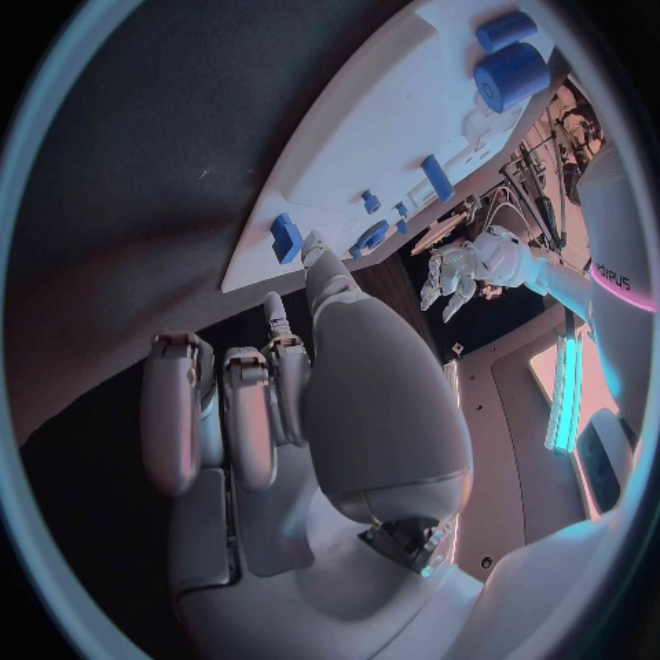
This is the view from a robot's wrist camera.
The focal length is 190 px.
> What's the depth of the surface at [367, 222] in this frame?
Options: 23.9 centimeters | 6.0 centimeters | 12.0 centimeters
23.9 centimeters
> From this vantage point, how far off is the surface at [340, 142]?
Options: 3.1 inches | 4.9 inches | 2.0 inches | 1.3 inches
3.1 inches
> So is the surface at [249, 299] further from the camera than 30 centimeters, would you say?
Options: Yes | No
No
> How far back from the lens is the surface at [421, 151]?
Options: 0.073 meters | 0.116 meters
0.116 meters
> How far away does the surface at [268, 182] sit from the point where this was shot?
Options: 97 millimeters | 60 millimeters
97 millimeters
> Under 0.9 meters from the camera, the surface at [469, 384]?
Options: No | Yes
No
